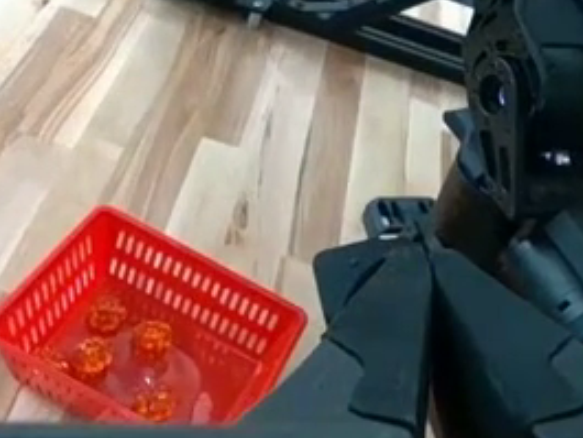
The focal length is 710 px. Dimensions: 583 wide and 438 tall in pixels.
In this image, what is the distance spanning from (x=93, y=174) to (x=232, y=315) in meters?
0.167

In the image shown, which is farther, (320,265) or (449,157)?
(449,157)

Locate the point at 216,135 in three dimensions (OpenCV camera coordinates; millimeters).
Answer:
(-62, -73, 620)

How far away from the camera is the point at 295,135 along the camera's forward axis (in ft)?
2.120

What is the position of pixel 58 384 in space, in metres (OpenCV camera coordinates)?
(-0.126, 0.089, 0.413)

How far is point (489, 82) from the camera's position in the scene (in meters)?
0.331

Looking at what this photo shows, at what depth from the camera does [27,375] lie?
0.423 meters

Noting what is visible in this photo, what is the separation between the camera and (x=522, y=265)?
333 millimetres

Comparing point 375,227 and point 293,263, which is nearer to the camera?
point 375,227

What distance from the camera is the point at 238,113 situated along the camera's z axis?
0.646 metres

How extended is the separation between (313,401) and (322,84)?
0.660 meters

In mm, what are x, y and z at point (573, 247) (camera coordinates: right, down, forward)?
(130, 13, 318)

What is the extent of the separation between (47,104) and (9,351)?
0.254 meters

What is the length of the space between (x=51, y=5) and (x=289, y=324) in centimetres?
40.7

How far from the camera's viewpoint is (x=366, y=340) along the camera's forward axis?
75mm

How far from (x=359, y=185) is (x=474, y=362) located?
1.805ft

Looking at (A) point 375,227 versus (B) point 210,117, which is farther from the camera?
(B) point 210,117

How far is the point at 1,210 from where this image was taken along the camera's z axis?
517mm

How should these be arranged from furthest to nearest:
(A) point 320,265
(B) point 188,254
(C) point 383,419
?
1. (B) point 188,254
2. (A) point 320,265
3. (C) point 383,419

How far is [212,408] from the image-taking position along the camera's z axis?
1.504 feet

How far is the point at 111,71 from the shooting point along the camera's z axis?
2.089ft

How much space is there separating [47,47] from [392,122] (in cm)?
32.3

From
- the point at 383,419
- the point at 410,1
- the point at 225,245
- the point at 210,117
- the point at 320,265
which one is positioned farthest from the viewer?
the point at 410,1
